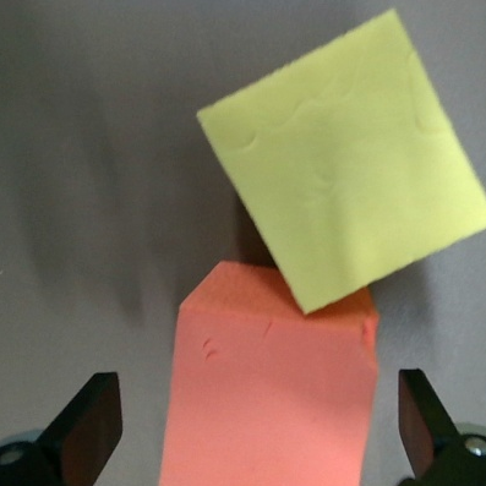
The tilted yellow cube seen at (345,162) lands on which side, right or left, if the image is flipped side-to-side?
left
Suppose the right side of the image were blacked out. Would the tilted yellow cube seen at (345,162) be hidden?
yes
